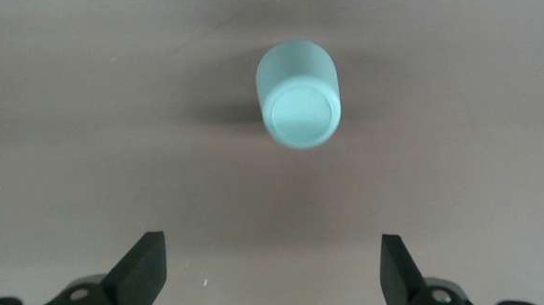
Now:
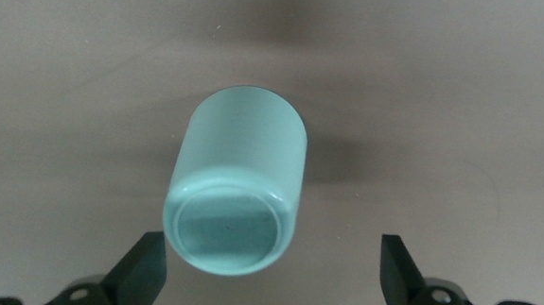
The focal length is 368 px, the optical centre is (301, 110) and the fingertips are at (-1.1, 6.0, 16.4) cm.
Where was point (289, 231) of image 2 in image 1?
[337, 116]
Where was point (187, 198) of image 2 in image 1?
[278, 98]
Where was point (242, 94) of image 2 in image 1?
[295, 44]
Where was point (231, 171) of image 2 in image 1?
[302, 79]
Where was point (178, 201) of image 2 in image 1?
[273, 100]
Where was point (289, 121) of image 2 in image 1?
[328, 61]
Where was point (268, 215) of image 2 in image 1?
[325, 104]
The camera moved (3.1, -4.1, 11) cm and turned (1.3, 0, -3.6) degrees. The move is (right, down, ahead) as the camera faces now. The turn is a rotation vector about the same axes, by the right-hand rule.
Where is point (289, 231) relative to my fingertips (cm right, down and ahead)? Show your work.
In image 1: (337, 116)
Lens distortion: small
Corrected for the turn = (337, 116) rotated by (-1.3, 0, 3.6) degrees = (336, 127)
Parallax in y = 127 - 231 = -104 px
Pixels from centre = 127 - 110 = 17 px
Depth = (focal length * move down - pixels from centre * move ahead) / parallax = (368 * (-4.1) - 17 * 11) / (-104) = (-1508.8 - 187) / (-104) = -1695.8 / (-104) = 16.3 cm
Right of the camera = (x - centre x) * depth / focal length = (289 - 301) * 16.3 / 368 = -0.5 cm
Down from the camera = (y - centre y) * depth / focal length = (231 - 110) * 16.3 / 368 = 5.4 cm
From the fingertips = (right, down, depth) - fingertips = (-0.5, 5.4, 16.3) - (-1.1, 6.0, 16.4) = (0.6, -0.6, -0.1) cm
Would the fingertips close on that exact spot? yes
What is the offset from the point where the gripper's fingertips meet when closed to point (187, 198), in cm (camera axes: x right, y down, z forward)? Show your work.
In image 1: (278, 98)
Lens distortion: small
Corrected for the turn = (278, 98) rotated by (-1.3, 0, 3.6) degrees = (279, 105)
Parallax in y = 105 - 198 = -93 px
Pixels from centre = 105 - 110 = -5 px
Depth = (focal length * move down - pixels from centre * move ahead) / parallax = (368 * (-4.1) - (-5) * 11) / (-93) = (-1508.8 - (-55)) / (-93) = -1453.8 / (-93) = 15.6 cm
Right of the camera = (x - centre x) * depth / focal length = (187 - 301) * 15.6 / 368 = -4.8 cm
Down from the camera = (y - centre y) * depth / focal length = (198 - 110) * 15.6 / 368 = 3.7 cm
From the fingertips = (right, down, depth) - fingertips = (-4.8, 3.7, 15.6) - (-1.1, 6.0, 16.4) = (-3.7, -2.3, -0.8) cm
Would the fingertips close on that exact spot? no
